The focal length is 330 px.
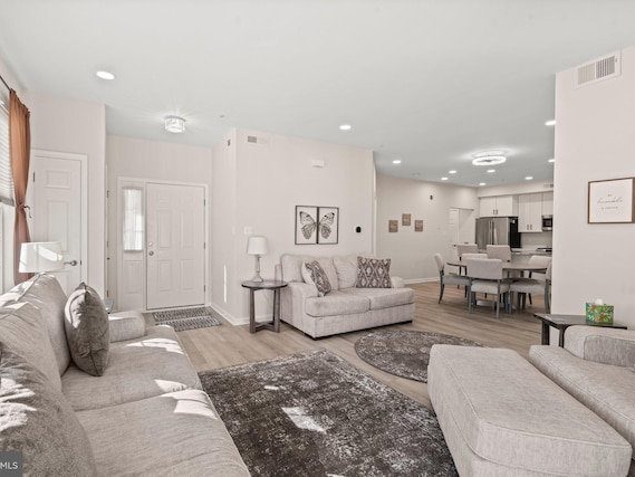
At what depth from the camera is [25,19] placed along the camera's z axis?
2.17 m

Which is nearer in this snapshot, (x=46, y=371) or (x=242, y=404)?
(x=46, y=371)

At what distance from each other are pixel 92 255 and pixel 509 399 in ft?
13.2

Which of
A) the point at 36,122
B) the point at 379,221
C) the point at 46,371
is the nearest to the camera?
the point at 46,371

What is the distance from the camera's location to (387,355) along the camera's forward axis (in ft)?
11.1

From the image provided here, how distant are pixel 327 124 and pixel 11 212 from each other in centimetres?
356

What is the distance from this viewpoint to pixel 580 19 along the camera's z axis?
2.33 metres

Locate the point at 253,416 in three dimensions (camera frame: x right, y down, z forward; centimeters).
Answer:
(-43, 120, 218)

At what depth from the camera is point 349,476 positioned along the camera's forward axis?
5.48 feet

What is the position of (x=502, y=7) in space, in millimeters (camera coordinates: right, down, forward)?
(1192, -1494, 2163)

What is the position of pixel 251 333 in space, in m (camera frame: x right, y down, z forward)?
(-0.83, 1.19, 4.05)

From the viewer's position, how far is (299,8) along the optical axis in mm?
2116

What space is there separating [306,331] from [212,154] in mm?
3358

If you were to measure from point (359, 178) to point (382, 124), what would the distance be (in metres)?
1.32

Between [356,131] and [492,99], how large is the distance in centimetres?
169

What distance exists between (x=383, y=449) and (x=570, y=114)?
127 inches

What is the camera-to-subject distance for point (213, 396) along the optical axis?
7.98 ft

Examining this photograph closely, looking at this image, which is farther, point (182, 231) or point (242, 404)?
point (182, 231)

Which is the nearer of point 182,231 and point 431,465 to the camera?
point 431,465

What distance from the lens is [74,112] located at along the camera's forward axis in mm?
3445

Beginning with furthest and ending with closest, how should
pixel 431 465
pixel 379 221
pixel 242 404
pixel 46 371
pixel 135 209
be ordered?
1. pixel 379 221
2. pixel 135 209
3. pixel 242 404
4. pixel 431 465
5. pixel 46 371

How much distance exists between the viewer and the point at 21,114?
9.32ft

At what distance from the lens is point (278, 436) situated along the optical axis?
1.98 meters
